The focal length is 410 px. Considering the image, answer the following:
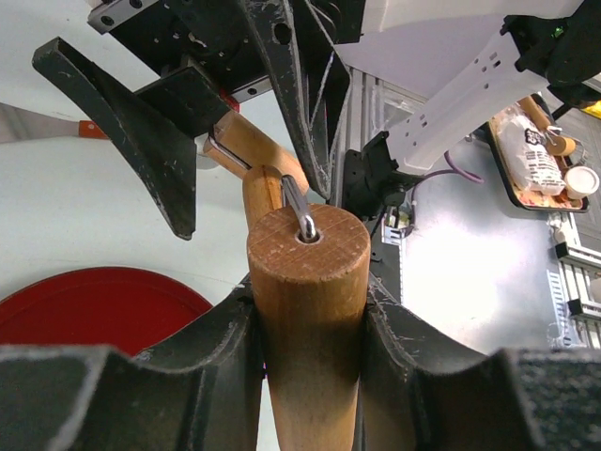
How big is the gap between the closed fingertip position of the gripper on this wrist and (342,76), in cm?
13.4

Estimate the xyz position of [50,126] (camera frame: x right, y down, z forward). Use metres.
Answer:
(-0.328, -0.130, 0.541)

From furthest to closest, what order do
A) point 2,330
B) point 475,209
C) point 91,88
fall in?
point 475,209 > point 2,330 > point 91,88

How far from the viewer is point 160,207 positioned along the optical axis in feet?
0.784

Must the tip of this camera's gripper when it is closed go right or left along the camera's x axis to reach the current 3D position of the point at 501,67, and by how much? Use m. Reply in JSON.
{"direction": "right", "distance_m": 0.198}

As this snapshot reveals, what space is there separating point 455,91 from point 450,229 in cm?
33.3

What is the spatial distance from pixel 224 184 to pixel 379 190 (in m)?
0.225

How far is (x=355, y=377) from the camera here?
12.0 centimetres

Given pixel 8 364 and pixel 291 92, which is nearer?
pixel 8 364

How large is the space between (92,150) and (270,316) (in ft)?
1.750

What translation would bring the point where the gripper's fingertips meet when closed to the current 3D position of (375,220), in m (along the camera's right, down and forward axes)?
(0.116, -0.028, 0.501)

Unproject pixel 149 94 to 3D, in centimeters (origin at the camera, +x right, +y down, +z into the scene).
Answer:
(-9.0, -7.9, 24.6)

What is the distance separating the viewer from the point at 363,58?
78.9 cm

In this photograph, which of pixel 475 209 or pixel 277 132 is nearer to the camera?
pixel 277 132

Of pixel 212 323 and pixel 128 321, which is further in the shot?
pixel 128 321

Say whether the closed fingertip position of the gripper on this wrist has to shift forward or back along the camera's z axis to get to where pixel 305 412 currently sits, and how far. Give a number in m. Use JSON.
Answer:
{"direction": "back", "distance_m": 0.025}

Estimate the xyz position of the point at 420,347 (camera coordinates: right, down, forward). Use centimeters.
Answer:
(2.3, 2.3, 7.7)

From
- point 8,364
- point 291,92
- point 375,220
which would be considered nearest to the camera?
point 8,364

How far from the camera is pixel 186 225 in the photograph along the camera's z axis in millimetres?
251

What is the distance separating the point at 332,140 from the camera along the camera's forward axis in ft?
0.737

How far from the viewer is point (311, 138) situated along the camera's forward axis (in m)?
0.205

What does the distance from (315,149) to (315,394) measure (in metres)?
0.126

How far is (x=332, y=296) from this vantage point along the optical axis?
9.6 cm

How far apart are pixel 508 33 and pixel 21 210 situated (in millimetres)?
571

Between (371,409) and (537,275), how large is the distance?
78.7cm

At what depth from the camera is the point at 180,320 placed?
0.495 meters

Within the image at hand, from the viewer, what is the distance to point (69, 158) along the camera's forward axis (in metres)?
0.533
